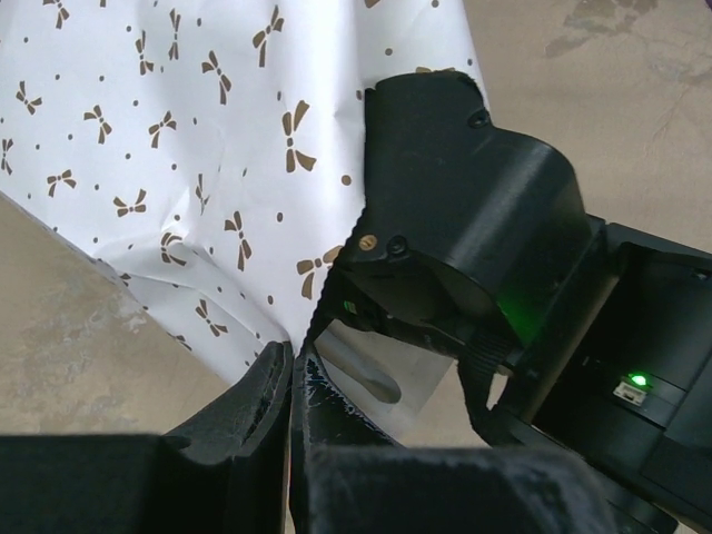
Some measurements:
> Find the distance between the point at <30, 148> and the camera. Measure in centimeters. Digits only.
22
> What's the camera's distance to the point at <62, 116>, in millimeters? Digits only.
210
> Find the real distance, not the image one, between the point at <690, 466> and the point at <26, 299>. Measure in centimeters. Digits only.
41
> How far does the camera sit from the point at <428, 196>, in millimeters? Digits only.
117
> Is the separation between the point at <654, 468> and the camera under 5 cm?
No.
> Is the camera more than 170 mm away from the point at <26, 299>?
Yes.
